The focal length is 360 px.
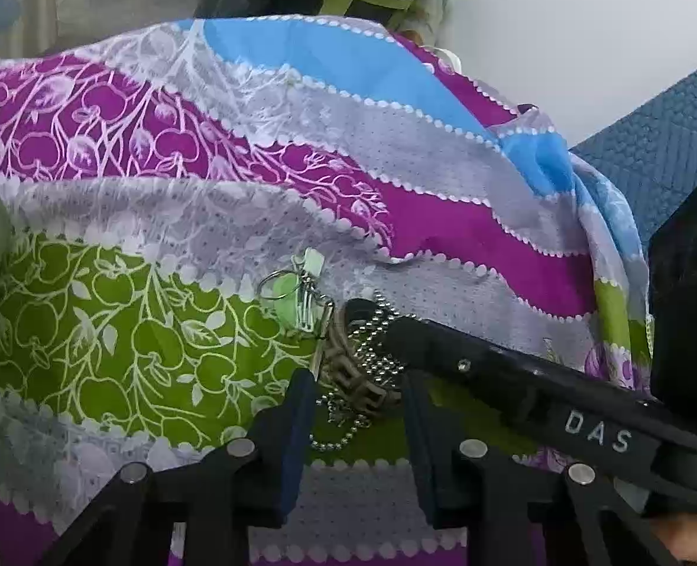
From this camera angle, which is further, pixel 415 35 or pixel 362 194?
pixel 415 35

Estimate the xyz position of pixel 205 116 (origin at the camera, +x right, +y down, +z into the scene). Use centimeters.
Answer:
(-7.1, -8.2, 15.7)

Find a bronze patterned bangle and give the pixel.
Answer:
(360, 381)

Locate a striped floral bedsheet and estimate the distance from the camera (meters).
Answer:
[224, 218], 0.132 meters

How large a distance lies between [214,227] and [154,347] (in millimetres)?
50

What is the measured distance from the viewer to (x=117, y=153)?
0.408 ft

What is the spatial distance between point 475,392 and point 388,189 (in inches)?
5.37

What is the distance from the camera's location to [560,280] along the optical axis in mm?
281

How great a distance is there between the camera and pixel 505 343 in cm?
20.4

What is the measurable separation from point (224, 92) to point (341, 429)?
7.16 inches

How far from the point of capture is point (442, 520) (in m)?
0.063

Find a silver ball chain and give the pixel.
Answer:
(371,355)

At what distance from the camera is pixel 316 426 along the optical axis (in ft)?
0.451

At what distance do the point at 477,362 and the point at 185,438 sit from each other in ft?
0.342

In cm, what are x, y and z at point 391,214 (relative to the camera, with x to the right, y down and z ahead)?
(2.3, -3.7, 19.4)

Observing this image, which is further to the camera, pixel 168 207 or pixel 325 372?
pixel 325 372

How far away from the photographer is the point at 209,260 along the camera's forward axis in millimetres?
135

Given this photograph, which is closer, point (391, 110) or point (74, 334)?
point (74, 334)

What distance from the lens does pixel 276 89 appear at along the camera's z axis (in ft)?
0.624

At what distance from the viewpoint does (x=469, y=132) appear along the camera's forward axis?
9.55 inches
